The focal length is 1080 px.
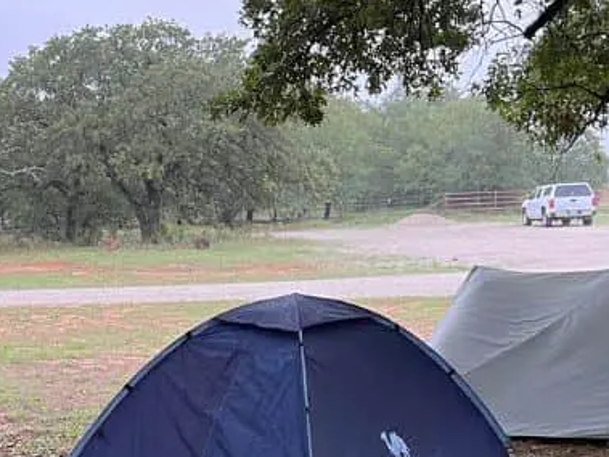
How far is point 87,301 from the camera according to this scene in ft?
71.1

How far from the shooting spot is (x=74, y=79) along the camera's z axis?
42.4m

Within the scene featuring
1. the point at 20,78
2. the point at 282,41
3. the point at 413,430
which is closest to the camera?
the point at 413,430

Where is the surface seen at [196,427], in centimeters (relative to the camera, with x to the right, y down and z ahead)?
(-51, 93, 500)

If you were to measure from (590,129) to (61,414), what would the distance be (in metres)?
5.51

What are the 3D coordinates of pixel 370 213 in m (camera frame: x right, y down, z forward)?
(3.78, -0.83, 66.29)

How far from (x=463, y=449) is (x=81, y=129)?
35669 mm

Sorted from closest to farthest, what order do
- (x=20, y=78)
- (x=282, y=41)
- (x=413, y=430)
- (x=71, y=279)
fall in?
(x=413, y=430), (x=282, y=41), (x=71, y=279), (x=20, y=78)

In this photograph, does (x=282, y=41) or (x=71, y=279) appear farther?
(x=71, y=279)

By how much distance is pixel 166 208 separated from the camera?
44027 mm

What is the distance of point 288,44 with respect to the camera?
836cm

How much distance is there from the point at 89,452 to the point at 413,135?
218 ft

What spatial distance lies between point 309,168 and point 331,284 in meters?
17.8

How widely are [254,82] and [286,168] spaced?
1325 inches

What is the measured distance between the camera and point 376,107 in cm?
7559

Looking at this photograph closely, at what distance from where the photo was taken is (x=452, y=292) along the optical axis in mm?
22816

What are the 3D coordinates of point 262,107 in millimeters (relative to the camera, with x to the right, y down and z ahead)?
(-356, -962, 8788)

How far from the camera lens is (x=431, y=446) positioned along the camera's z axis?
217 inches

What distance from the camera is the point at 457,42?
338 inches

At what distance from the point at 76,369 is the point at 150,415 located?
27.0 ft

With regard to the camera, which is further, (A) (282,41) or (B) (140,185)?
(B) (140,185)

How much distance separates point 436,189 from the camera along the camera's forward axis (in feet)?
227

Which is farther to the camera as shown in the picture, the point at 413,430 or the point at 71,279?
the point at 71,279
